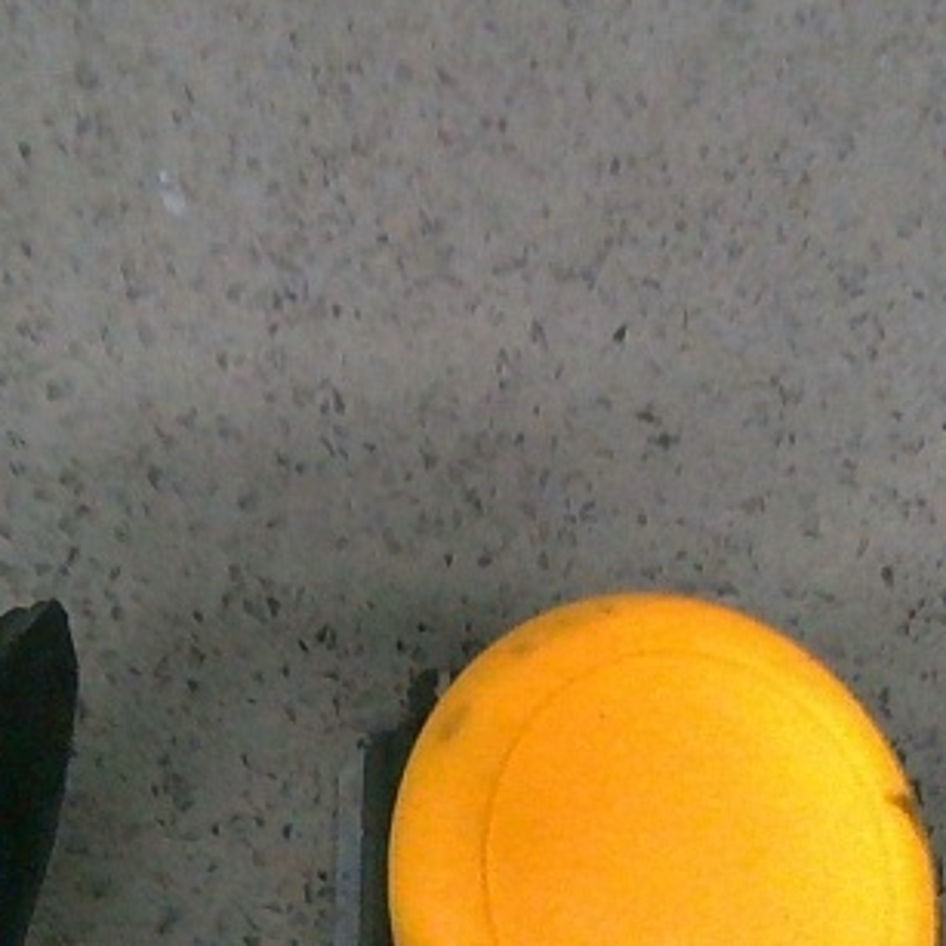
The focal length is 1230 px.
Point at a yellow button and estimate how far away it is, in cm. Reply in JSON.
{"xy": [667, 879], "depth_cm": 7.8}
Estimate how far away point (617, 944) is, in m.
0.075
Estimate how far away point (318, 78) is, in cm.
19.8
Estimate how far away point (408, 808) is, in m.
0.081
